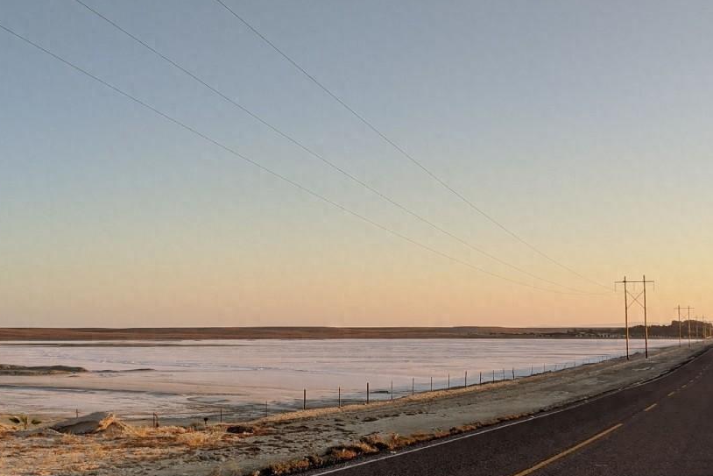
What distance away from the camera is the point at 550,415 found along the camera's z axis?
85.4 feet

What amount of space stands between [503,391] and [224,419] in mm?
19643

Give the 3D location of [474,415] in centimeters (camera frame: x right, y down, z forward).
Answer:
(502, 760, 2720)

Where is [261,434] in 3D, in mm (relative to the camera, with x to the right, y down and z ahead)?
(-3239, 6723, 21999)

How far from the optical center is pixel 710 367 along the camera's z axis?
2592 inches

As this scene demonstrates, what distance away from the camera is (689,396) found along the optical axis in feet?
115

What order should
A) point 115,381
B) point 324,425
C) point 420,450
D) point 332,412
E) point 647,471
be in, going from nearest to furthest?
point 647,471 < point 420,450 < point 324,425 < point 332,412 < point 115,381

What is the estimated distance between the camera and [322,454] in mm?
16561

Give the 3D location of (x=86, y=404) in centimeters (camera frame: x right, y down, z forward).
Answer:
(-1573, 975, 3793)

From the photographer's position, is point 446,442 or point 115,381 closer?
point 446,442

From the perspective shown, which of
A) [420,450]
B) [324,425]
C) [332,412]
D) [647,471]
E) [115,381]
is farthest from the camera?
[115,381]

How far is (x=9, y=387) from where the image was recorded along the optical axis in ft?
161

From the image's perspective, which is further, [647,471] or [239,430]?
[239,430]

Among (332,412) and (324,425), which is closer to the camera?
(324,425)

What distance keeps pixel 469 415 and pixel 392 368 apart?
143 ft

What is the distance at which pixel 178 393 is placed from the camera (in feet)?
145

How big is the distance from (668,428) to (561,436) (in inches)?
202

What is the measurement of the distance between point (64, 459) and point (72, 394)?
29966mm

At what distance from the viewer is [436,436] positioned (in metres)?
19.8

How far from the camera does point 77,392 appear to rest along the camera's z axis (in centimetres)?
4528

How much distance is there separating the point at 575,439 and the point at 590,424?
4305 mm

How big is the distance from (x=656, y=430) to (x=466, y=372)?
4329cm

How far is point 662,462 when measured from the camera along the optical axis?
49.1 feet
